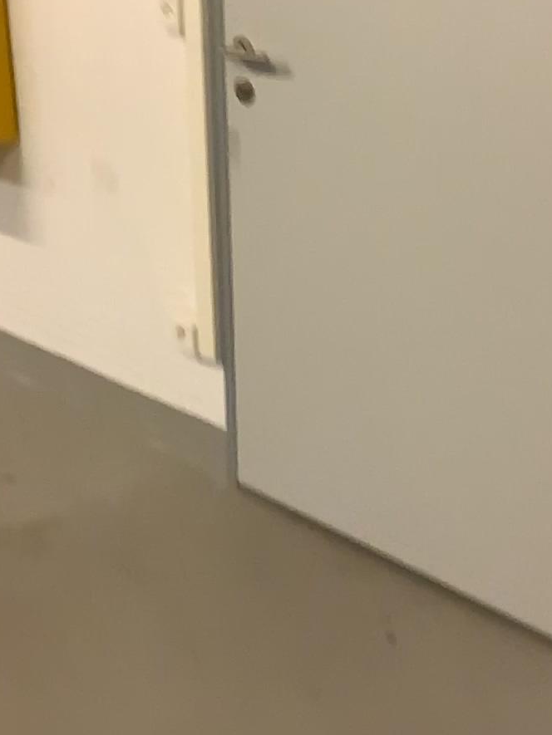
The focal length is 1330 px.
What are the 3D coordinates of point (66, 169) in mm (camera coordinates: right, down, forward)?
(-516, -488, 3243)

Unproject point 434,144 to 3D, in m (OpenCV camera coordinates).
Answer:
(0.28, -0.40, 2.35)

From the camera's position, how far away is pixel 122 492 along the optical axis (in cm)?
306

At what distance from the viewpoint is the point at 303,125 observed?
2.58 meters

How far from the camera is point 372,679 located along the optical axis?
2.45m

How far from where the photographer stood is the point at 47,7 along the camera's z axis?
3.09 meters

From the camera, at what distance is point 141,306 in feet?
10.4

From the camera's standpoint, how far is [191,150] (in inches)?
113

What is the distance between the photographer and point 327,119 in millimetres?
2524

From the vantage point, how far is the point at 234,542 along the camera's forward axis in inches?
113

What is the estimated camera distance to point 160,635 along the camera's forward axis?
8.47 ft
